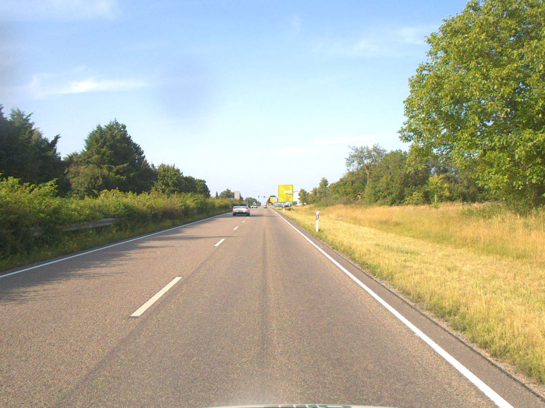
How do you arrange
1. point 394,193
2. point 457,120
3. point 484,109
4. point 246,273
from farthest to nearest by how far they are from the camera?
point 394,193 > point 457,120 > point 484,109 > point 246,273

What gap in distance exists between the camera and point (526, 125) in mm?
25243

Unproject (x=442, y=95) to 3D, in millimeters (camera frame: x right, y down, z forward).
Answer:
(6867, -4195, 22097)

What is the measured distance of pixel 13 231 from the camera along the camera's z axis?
14185 mm

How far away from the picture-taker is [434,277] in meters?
11.0

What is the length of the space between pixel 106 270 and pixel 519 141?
53.0 ft

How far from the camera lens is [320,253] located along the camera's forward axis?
17.0 metres

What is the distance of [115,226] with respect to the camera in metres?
24.2

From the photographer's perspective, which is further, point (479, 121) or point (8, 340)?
point (479, 121)

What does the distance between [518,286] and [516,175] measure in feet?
45.3

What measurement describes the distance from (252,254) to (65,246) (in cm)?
552

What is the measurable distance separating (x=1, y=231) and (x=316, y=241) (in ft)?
39.9

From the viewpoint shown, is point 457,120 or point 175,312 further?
point 457,120

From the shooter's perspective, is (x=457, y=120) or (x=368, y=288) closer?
(x=368, y=288)

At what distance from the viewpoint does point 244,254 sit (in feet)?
55.2

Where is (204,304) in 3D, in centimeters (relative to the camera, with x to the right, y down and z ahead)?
(-104, 146, 843)

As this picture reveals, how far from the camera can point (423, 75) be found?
2504 centimetres

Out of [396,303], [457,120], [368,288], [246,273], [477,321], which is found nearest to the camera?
[477,321]

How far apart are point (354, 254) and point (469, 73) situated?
395 inches

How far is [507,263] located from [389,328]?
850 centimetres

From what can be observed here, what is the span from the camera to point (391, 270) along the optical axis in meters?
12.4

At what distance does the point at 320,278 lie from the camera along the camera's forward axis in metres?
11.4

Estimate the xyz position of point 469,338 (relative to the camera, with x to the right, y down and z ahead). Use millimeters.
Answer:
(2391, 1558, 6670)
